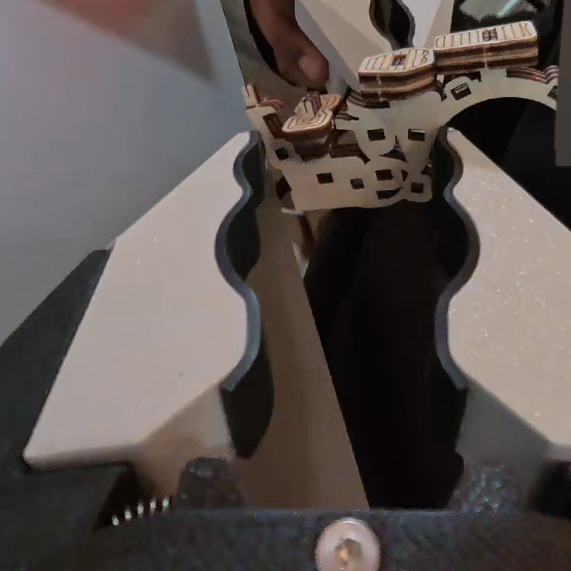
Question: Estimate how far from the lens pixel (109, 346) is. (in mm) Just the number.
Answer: 81

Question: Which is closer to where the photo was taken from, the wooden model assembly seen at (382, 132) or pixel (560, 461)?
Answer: pixel (560, 461)

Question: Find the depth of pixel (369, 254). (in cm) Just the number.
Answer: 30.7

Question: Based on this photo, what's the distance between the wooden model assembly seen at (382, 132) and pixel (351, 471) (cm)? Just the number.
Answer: 13.3

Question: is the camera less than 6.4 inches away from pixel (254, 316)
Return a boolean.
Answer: True

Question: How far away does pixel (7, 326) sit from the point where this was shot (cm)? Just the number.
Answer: 16.7

